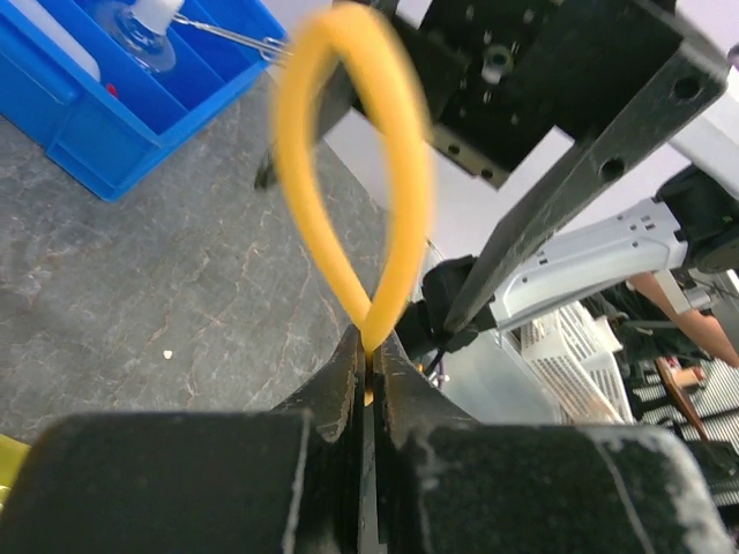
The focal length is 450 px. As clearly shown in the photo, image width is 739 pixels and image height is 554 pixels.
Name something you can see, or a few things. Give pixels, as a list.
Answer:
- yellow-orange looped strip (289, 127)
- small clear flask (146, 29)

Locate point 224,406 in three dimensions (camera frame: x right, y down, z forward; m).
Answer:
(-0.120, 0.101, 0.356)

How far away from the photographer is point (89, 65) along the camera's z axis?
0.338 metres

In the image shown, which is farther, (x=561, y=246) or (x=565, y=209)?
(x=561, y=246)

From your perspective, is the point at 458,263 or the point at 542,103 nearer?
the point at 542,103

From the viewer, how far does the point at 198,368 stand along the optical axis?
0.354 metres

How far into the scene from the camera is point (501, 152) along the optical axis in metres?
0.210

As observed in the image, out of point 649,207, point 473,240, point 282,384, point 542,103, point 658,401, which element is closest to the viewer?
point 542,103

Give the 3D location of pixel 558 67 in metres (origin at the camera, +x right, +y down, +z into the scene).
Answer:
(0.070, -0.081, 0.172)

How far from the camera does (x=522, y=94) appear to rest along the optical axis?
18.5cm

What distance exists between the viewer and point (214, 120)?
515 mm

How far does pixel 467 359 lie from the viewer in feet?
2.372

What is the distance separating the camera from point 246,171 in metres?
0.519

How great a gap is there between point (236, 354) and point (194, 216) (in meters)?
0.139

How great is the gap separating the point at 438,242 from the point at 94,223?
1.965 feet

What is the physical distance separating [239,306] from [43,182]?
176mm

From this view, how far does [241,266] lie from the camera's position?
0.442 m

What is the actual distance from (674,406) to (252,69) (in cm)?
363.3
